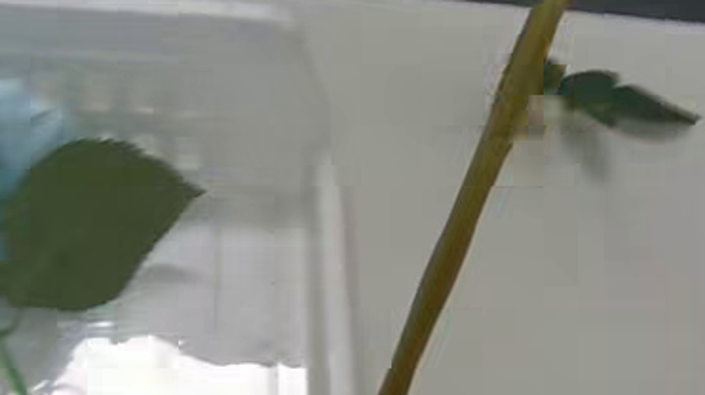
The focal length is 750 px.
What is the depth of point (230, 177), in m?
0.450
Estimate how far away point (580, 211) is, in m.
0.489
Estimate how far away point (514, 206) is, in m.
0.486
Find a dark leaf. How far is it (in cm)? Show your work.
Location: (80, 225)
Endpoints: (16, 304), (138, 153)
Apparent span = √((138 − 16)² + (304 − 153)²) = 194 px
Physical span ≈ 9.5 cm
Distance = focal length × physical span ÷ apparent span = 750 × 9.5 ÷ 194 = 36.7 cm
